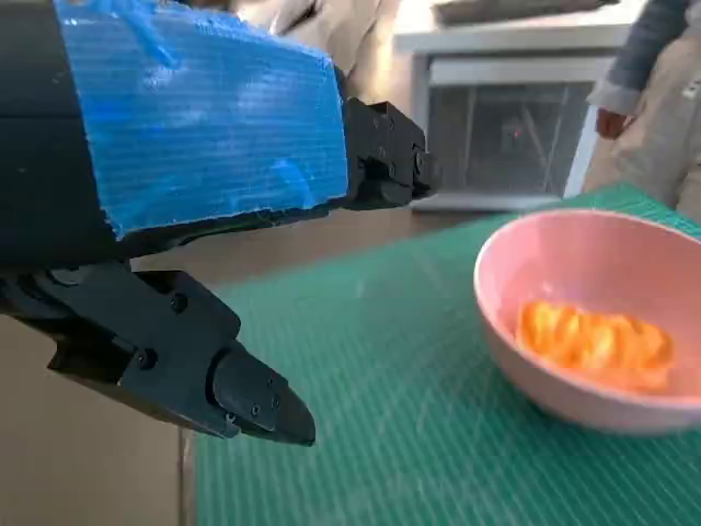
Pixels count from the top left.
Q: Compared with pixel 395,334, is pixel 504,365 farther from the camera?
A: nope
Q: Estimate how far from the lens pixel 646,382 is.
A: Depth: 30cm.
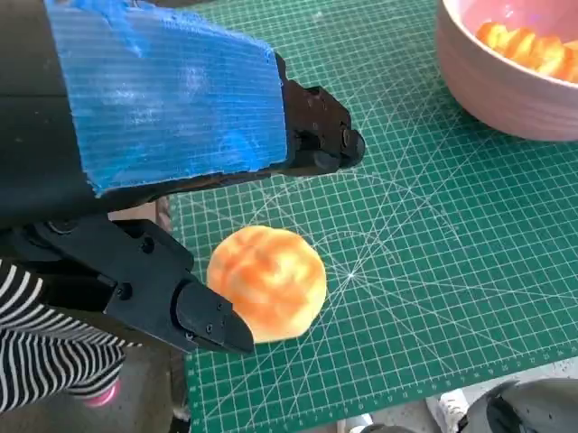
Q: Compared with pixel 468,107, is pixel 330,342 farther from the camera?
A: nope
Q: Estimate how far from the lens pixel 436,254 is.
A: Depth: 26cm.
